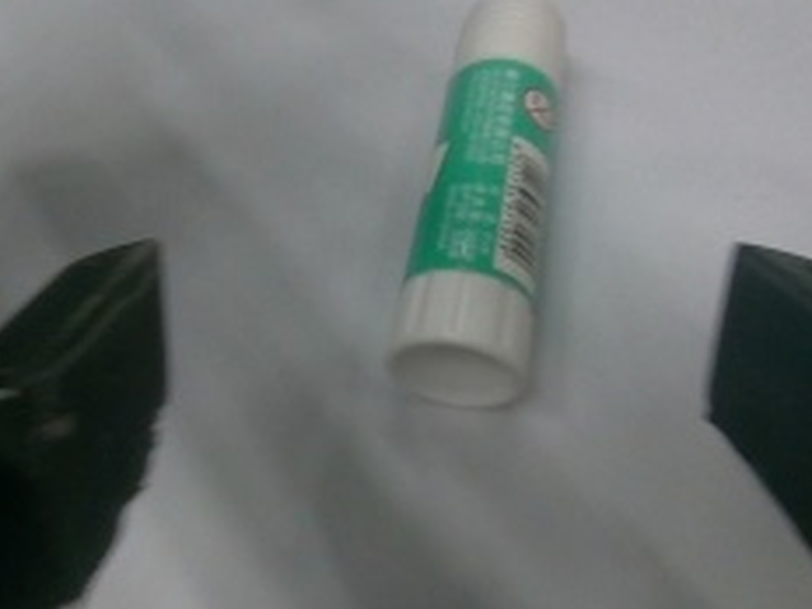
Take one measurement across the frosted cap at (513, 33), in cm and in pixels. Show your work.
True size ≈ 2.3 cm
Endpoints: (466, 24), (565, 44)
Size in the image = √((565 − 466)² + (44 − 24)²) = 101 px
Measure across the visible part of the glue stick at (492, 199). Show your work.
True size ≈ 2.4 cm
Endpoints: (430, 193), (548, 206)
Size in the image = √((548 − 430)² + (206 − 193)²) = 119 px
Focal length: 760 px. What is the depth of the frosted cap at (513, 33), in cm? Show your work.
Depth = focal length × true size ÷ size in the image = 760 × 2.3 ÷ 101 = 17.3 cm
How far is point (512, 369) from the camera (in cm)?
13.1
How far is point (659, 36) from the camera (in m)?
0.198
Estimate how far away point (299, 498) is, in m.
0.140
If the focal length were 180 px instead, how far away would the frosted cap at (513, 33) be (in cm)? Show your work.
Depth = focal length × true size ÷ size in the image = 180 × 2.3 ÷ 101 = 4.1 cm
